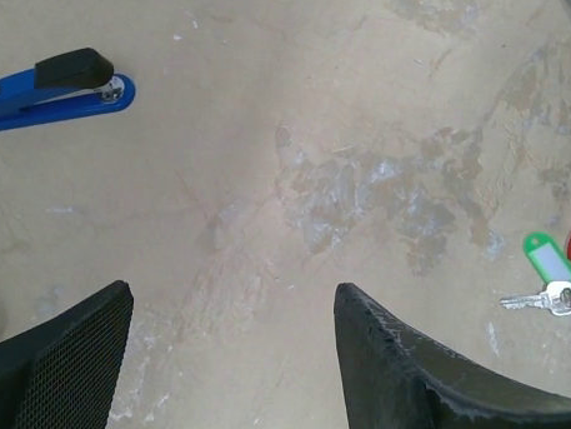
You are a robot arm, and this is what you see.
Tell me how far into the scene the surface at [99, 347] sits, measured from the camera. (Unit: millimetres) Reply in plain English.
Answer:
The surface at [99, 347] is at a depth of 112 millimetres.
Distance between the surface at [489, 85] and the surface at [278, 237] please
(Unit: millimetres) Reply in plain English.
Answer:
The real-world distance between the surface at [489, 85] and the surface at [278, 237] is approximately 219 millimetres.
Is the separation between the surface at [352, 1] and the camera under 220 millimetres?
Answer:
no
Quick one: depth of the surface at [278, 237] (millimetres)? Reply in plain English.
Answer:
Seen from the camera, the surface at [278, 237] lies at a depth of 401 millimetres.
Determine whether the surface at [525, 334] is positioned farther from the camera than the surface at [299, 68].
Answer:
no
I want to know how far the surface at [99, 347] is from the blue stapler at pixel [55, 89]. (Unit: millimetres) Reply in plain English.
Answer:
The surface at [99, 347] and the blue stapler at pixel [55, 89] are 365 millimetres apart.
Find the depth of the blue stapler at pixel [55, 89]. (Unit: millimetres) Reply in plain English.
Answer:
Relative to the camera, the blue stapler at pixel [55, 89] sits at a depth of 410 millimetres.
